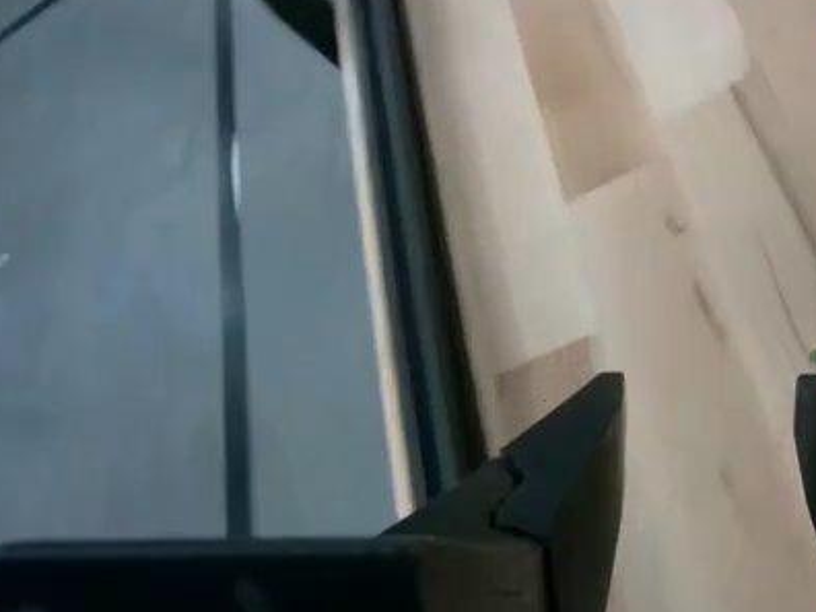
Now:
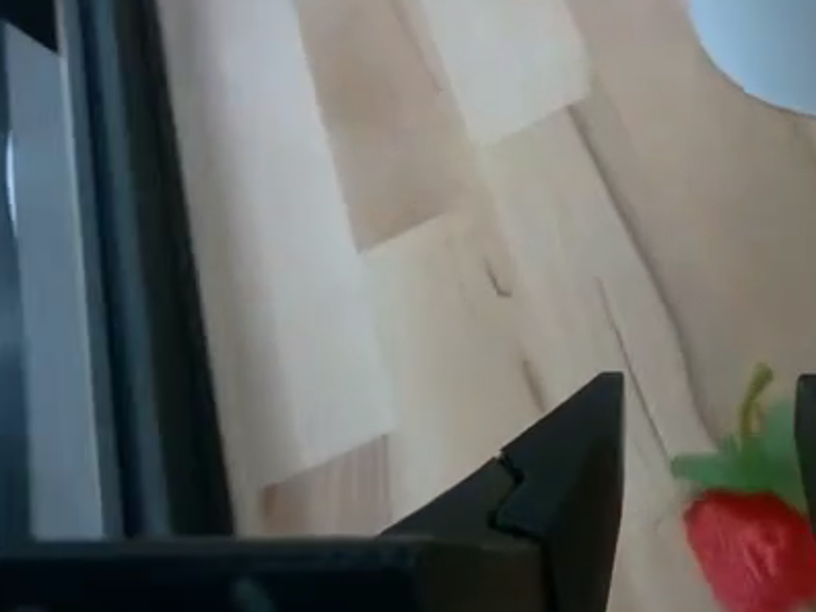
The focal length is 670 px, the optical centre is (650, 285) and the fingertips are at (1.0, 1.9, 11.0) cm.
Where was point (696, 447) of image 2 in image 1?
out of view
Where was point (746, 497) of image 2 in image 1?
out of view
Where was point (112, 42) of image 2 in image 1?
[388, 63]
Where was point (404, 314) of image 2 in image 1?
[601, 248]
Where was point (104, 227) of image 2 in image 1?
[391, 203]
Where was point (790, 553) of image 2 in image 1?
out of view
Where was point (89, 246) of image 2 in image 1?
[379, 216]
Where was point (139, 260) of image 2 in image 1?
[411, 215]
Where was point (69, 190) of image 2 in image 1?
[359, 172]
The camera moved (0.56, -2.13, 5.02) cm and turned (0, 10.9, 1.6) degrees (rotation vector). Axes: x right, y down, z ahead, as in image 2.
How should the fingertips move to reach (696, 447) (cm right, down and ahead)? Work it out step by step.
Same point in image 1: out of view, so can't triangulate
Estimated depth ≈ 16.3 cm
Right of the camera = (x − centre x) × depth ÷ focal length = (696 − 650) × 16.3 ÷ 670 = 1.1 cm
Down from the camera = (y − centre y) × depth ÷ focal length = (447 − 285) × 16.3 ÷ 670 = 3.9 cm
Offset = (right, down, depth) − fingertips = (1.1, 3.9, 16.3) − (1.0, 1.9, 11.0) = (0.1, 2.0, 5.3) cm
Between the fingers? no
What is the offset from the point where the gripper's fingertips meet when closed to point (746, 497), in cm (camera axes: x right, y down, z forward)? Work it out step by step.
Same point in image 1: out of view, so can't triangulate
Estimated depth ≈ 13.1 cm
Right of the camera = (x − centre x) × depth ÷ focal length = (746 − 650) × 13.1 ÷ 670 = 1.9 cm
Down from the camera = (y − centre y) × depth ÷ focal length = (497 − 285) × 13.1 ÷ 670 = 4.1 cm
Offset = (right, down, depth) − fingertips = (1.9, 4.1, 13.1) − (1.0, 1.9, 11.0) = (0.9, 2.2, 2.1) cm
Between the fingers? no
